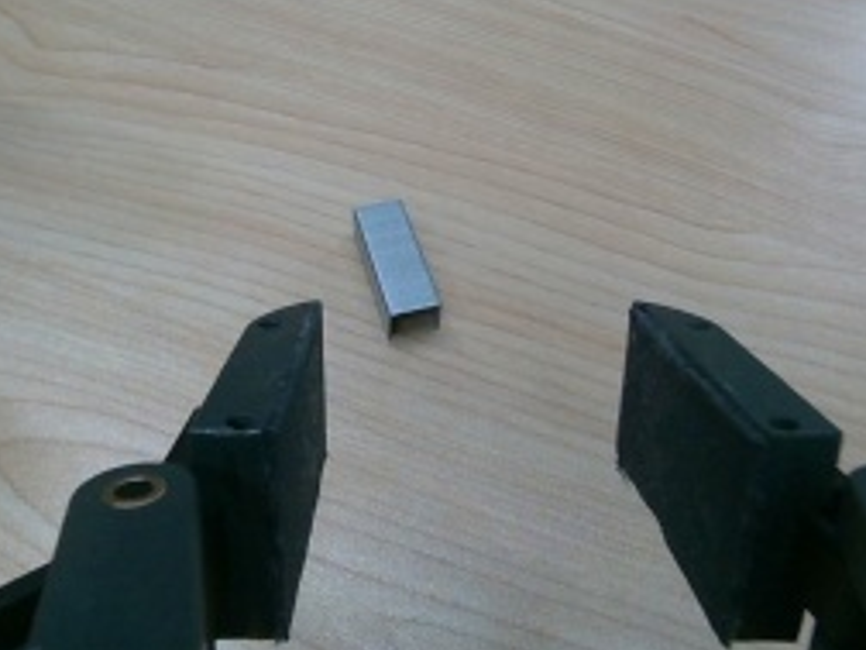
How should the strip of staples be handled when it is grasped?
Grip its long sides gently
Estimate the camera's range to the staple strip at (396, 266). (Unit: cm)
17.6 centimeters.
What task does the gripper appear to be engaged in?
The open gripper appears to be approaching a small object on the surface in order to pick it up.
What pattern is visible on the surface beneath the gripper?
Light wood grain
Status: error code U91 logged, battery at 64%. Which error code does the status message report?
The status message reports error code U91.
